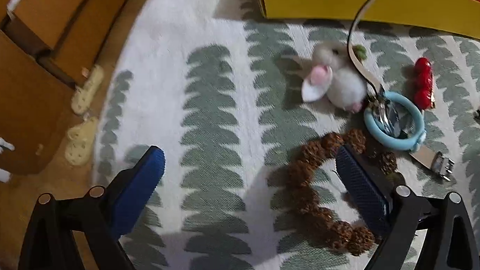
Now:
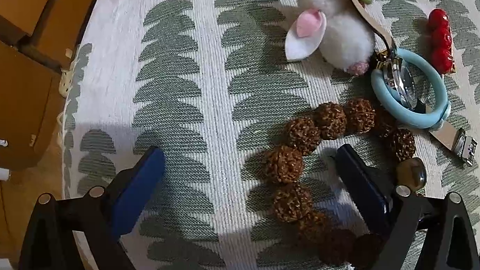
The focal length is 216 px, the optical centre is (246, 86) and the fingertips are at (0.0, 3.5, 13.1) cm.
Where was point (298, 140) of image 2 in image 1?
[310, 157]
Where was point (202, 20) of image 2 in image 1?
[238, 65]
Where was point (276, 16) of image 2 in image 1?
[295, 67]
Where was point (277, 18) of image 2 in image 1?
[296, 68]
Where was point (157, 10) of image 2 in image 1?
[199, 53]
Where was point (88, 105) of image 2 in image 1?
[133, 125]
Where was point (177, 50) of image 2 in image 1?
[218, 88]
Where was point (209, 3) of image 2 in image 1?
[243, 52]
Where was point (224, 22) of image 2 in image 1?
[256, 69]
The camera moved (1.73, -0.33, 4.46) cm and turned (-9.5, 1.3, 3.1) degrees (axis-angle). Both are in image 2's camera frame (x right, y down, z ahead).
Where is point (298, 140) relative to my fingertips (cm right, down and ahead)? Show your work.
Same point in image 1: (310, 157)
Lens distortion: too large to triangulate
Depth by eye ≈ 9.8 cm
Right of the camera ≈ 2.5 cm
Down from the camera ≈ 2.5 cm
Offset = (right, down, depth) − fingertips = (2.5, 2.5, 9.8) − (0.0, 3.5, 13.1) = (2.5, -1.0, -3.3) cm
Between the fingers? maybe
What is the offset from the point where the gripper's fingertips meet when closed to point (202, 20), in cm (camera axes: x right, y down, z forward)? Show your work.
Same point in image 1: (238, 65)
Lens distortion: small
Without the rotation = (238, 65) rotated by (9.5, -1.3, -3.1) degrees = (231, 28)
Shift in x = 231 − 202 = 29 px
Pixels from centre = 231 − 246 = -15 px
Depth = (focal length × move right − pixels from centre × move ahead) / shift = (216 × 1.73 − (-15) × 4.46) / 29 = (373.68 − (-66.9)) / 29 = 440.58 / 29 = 15.2 cm
Right of the camera ≈ -3.3 cm
Down from the camera ≈ -4.9 cm
Offset = (right, down, depth) − fingertips = (-3.3, -4.9, 15.2) − (0.0, 3.5, 13.1) = (-3.3, -8.4, 2.1) cm
Between the fingers? no
